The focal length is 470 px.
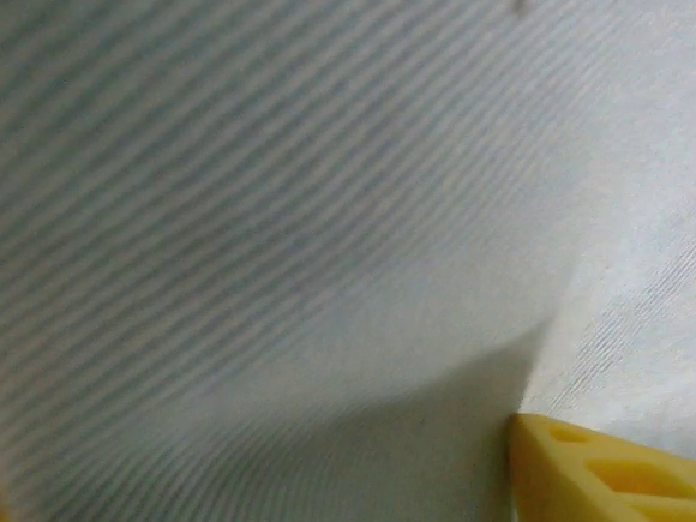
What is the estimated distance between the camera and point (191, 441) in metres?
0.07

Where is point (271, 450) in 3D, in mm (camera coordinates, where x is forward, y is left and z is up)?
(76, 13, -31)

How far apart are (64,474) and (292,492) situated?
0.04m

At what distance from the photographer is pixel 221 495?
75 mm

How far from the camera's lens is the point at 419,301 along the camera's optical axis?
7.9 centimetres

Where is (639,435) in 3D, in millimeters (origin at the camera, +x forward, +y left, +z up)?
(132, -84, -50)

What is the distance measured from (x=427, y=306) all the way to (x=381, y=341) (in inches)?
0.41

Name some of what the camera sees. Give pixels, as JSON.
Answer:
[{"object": "trousers", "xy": [263, 222]}]

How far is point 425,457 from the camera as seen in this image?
3.64 inches

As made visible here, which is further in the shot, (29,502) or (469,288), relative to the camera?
(469,288)

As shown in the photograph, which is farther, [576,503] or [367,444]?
[367,444]

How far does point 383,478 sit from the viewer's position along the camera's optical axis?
8.8cm

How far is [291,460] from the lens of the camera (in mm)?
79

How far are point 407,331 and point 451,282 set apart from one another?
12 mm

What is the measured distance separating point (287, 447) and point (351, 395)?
1.4cm

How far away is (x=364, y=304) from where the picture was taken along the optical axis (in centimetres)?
7.3

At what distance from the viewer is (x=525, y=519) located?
0.08 meters
